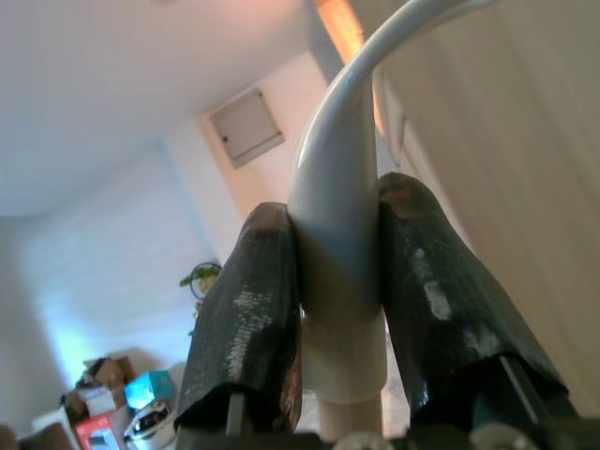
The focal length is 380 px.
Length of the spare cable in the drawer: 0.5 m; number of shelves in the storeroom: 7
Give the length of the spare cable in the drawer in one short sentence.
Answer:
The spare cable in the drawer is 0.5 m long.
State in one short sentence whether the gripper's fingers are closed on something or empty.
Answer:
The gripper's fingers are closed on a smooth, pale, curved object.
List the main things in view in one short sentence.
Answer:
In view are two dark gripper fingers, a pale curved object, a square panel on the wall, a green plant, and a pile of boxes and other items.
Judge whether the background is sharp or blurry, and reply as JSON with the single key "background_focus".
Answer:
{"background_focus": "blurry"}
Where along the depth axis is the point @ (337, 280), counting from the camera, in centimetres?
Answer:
~8.2cm.
